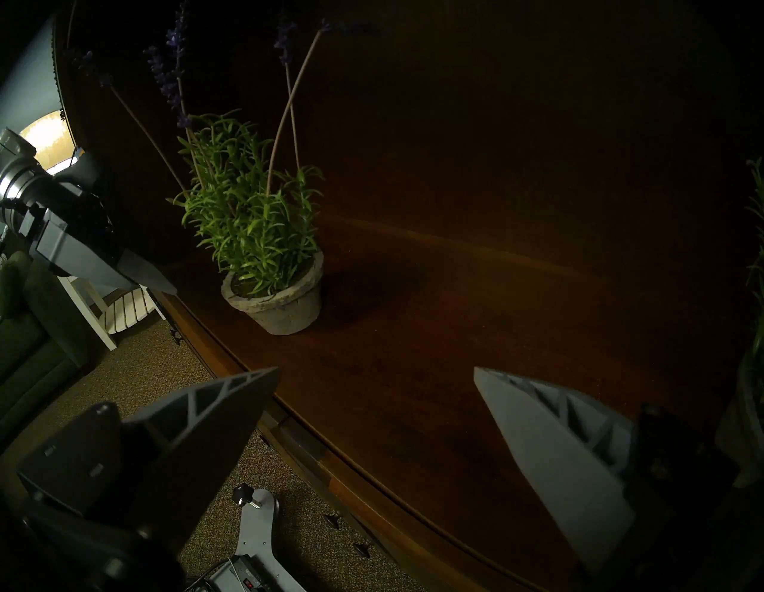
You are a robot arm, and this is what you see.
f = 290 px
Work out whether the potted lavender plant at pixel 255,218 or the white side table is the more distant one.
white side table
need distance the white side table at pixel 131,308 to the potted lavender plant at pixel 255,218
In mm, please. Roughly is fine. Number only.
2161
